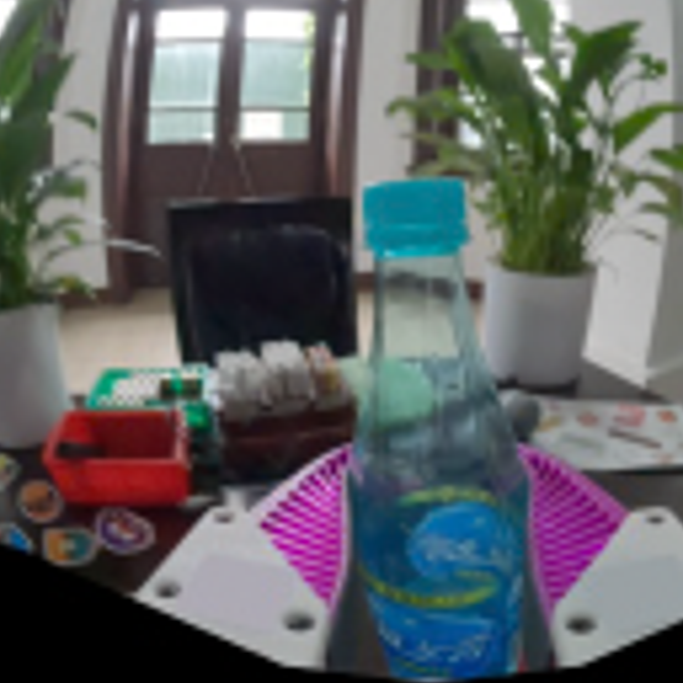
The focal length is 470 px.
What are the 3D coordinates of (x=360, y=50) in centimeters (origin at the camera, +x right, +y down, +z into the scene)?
(5.6, -206.3, 288.9)

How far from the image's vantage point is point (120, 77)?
8.757ft

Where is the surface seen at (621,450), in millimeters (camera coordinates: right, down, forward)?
(291, 131, 429)

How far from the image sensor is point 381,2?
2768 mm

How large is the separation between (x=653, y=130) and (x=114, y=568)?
1.39 meters

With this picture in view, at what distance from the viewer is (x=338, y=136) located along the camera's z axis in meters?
3.11

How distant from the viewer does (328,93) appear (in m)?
3.26

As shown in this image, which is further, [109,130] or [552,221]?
[109,130]

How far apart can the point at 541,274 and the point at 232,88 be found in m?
3.44

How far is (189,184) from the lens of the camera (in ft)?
11.24

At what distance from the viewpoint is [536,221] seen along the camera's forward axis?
0.56 m

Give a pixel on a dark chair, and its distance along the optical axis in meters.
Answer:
[264, 269], 0.947 meters

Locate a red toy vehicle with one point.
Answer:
[114,461]

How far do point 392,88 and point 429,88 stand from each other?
0.919 ft

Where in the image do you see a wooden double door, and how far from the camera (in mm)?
[242,50], 3091 mm

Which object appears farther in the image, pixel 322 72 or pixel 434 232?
pixel 322 72

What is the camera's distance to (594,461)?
0.42 metres

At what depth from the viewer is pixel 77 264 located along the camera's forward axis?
303.9 cm

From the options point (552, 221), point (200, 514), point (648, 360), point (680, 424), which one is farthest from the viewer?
point (648, 360)

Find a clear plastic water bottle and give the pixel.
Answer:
(429, 440)

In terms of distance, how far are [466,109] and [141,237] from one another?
11.387ft
